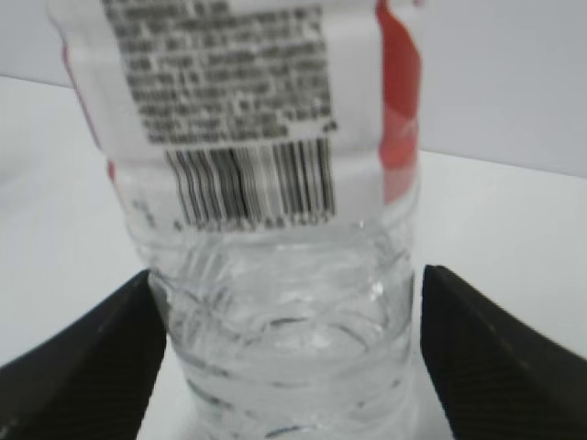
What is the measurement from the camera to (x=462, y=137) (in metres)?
0.281

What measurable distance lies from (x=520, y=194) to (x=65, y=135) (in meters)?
0.356

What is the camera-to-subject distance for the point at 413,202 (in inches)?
9.86

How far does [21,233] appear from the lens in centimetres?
26.5

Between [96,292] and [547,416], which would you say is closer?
[547,416]

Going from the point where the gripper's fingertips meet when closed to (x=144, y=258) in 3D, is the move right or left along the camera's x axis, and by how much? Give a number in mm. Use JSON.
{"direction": "left", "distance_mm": 81}

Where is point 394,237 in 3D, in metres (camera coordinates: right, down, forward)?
(0.050, 0.017, 0.227)

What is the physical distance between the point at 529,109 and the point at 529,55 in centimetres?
3.0

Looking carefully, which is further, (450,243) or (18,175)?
(18,175)

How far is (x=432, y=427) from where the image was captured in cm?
14.0

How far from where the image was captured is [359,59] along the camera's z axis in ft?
0.951

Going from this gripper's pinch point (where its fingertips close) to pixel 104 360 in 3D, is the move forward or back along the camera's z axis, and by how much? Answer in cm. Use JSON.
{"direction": "back", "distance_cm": 3.4}

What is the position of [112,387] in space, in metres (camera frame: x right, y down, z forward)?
(-0.036, 0.037, 0.090)

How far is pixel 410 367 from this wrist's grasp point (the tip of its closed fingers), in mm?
65

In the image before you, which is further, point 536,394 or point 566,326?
point 566,326

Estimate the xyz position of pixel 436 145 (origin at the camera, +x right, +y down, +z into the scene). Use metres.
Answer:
(0.091, -0.038, 0.294)

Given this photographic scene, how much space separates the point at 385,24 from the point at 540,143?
11.4 cm

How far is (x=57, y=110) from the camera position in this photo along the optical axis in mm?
452

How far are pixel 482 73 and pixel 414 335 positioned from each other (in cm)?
16.1

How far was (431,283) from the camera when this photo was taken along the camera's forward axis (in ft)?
0.360

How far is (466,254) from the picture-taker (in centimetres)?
20.9

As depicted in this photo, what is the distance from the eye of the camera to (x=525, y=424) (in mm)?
70

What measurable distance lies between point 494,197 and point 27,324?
23.6 cm

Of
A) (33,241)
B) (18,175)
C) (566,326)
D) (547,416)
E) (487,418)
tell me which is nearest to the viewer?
(547,416)

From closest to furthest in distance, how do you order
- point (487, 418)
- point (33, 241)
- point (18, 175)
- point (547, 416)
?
1. point (547, 416)
2. point (487, 418)
3. point (33, 241)
4. point (18, 175)

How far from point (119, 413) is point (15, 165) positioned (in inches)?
12.71

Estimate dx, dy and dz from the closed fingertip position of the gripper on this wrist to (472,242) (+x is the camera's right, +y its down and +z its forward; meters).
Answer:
(0.085, -0.007, 0.094)
